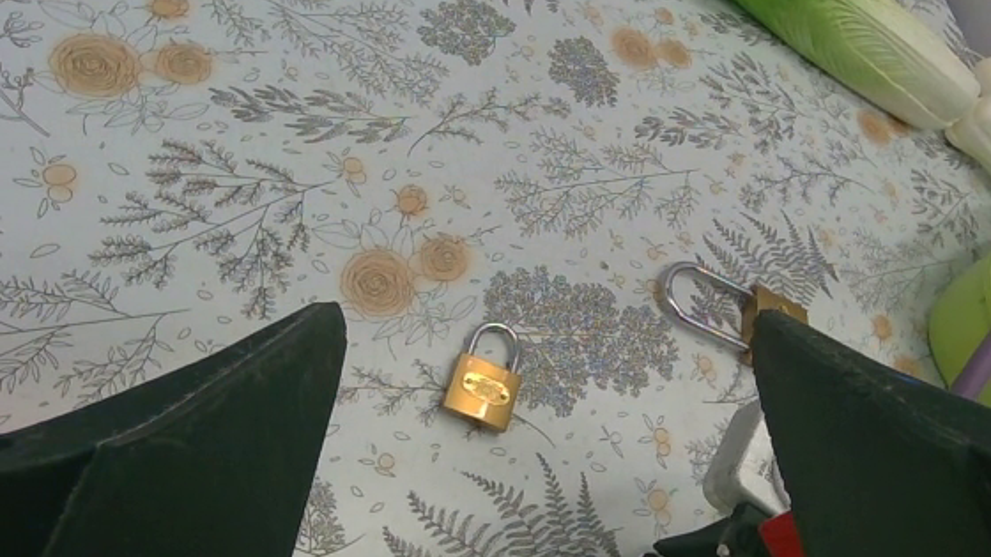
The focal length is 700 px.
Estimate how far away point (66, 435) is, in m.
0.08
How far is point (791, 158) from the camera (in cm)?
57.4
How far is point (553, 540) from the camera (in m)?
0.36
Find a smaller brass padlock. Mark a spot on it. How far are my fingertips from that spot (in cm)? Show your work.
Where the fingertips would meet: pixel (546, 322), depth ≈ 14.9 cm
Smaller brass padlock: pixel (482, 395), depth ≈ 36.1 cm
Ahead = object depth - fingertip depth = 36.1 - 14.9 = 21.2 cm
Right of the fingertips ≈ -3.5 cm
Down from the fingertips ≈ 6.4 cm
Distance = sqrt(ahead^2 + right^2 + down^2) = sqrt(21.2^2 + (-3.5)^2 + 6.4^2) = 22.4 cm
